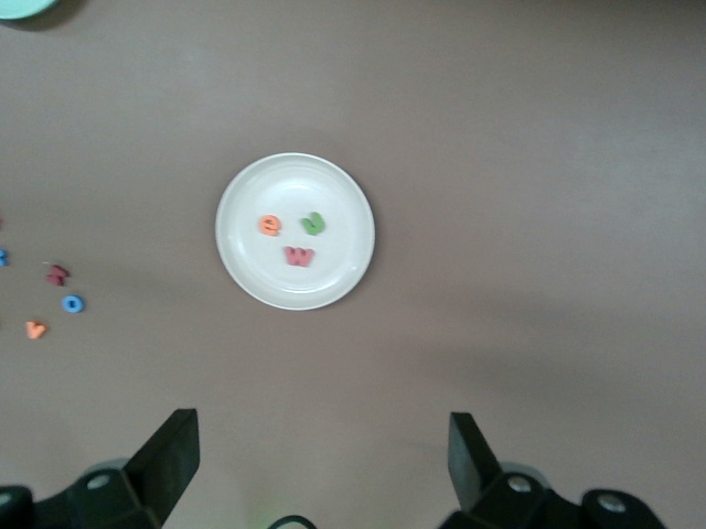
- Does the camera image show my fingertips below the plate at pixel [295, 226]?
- Yes
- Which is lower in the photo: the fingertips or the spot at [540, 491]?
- The spot at [540, 491]
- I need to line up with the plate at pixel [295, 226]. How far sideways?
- Left 0.064 m
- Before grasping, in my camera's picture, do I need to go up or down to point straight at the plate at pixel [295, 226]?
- Up
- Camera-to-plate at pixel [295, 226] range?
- 0.552 m
